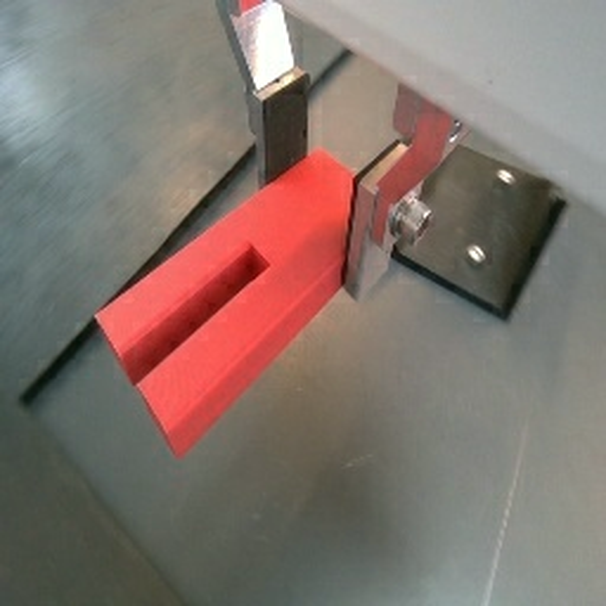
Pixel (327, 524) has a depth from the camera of 19cm.
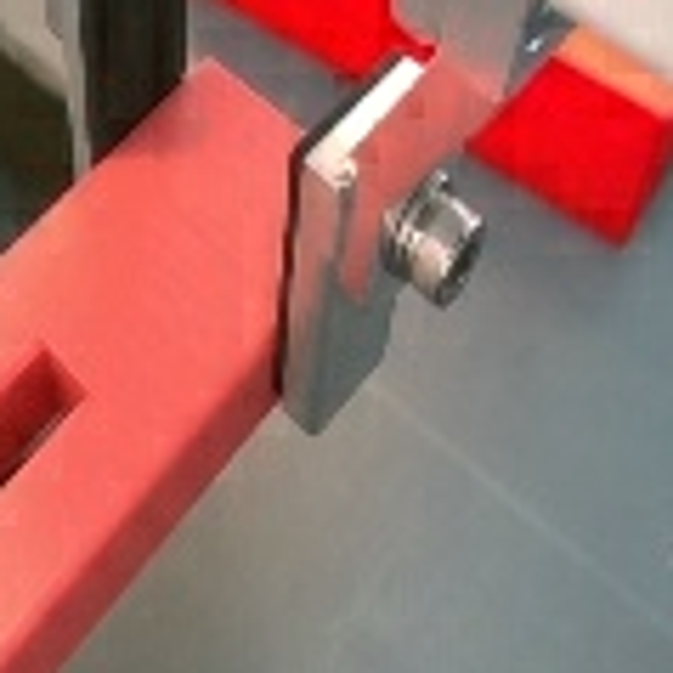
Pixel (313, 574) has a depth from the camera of 29cm.
